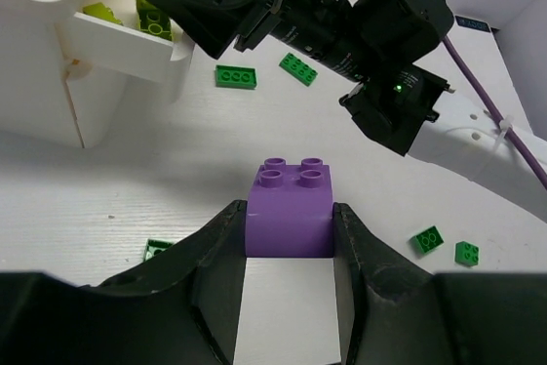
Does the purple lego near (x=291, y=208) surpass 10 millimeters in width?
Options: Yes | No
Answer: Yes
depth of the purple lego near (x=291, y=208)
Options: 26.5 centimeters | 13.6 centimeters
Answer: 13.6 centimeters
